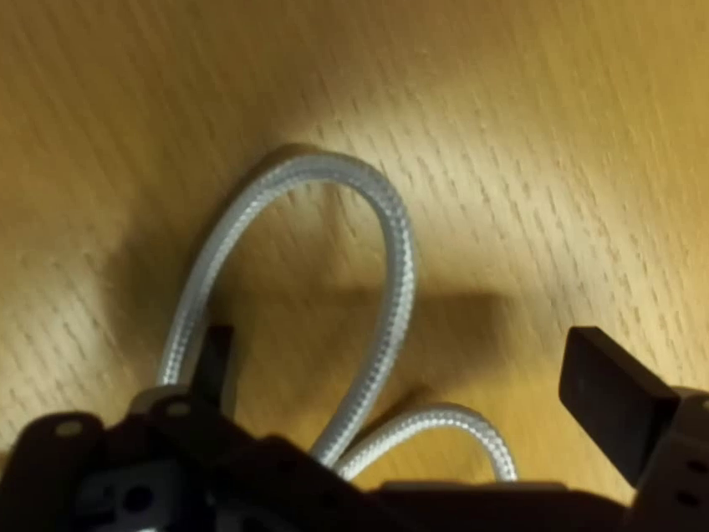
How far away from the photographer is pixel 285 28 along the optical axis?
0.473 feet

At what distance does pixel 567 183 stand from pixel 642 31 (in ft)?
0.141

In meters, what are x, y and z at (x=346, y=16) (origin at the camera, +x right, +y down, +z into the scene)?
(-0.002, -0.060, 0.148)

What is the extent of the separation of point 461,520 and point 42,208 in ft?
0.371

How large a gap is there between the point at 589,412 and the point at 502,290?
0.040 meters

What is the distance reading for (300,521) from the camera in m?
0.080

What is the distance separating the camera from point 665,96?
177 millimetres

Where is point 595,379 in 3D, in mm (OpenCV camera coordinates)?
(56, 26, 150)

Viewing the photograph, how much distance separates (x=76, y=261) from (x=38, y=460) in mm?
62

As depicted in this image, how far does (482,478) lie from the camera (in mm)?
194

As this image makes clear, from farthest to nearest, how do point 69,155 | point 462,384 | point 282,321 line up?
point 462,384 → point 282,321 → point 69,155

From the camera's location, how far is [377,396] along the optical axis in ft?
0.538

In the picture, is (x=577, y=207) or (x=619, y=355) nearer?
(x=619, y=355)

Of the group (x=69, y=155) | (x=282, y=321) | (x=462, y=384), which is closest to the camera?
(x=69, y=155)

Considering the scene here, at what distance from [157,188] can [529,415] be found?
5.01 inches

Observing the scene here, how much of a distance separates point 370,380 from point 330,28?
0.290 ft

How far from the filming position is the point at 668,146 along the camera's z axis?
181 millimetres

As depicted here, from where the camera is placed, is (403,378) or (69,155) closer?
(69,155)

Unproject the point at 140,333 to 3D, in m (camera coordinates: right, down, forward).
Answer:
(-0.055, 0.017, 0.152)

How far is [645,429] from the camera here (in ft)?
0.436

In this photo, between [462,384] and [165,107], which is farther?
[462,384]

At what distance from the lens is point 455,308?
6.91 inches

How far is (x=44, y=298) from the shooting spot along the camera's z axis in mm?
144
